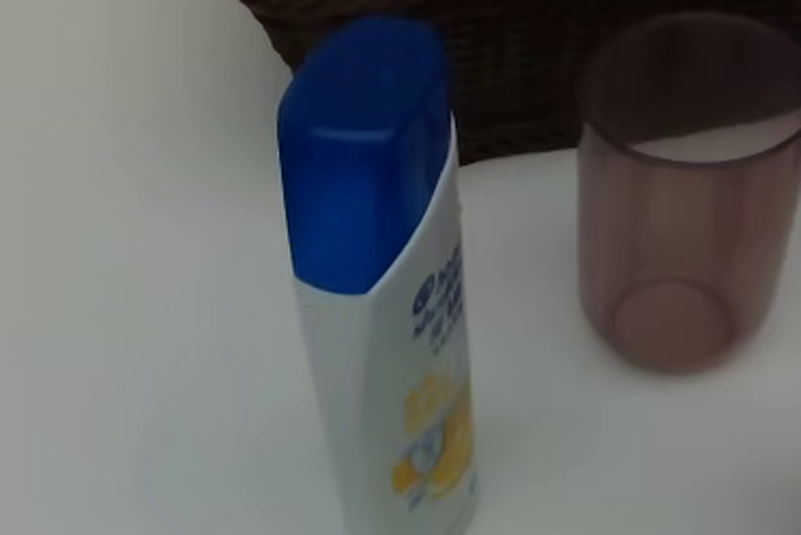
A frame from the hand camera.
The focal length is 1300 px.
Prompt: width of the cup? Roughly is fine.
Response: About 7cm

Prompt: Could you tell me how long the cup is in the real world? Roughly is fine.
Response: About 11cm

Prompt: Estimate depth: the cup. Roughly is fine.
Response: About 37cm

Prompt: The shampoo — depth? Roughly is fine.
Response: About 31cm

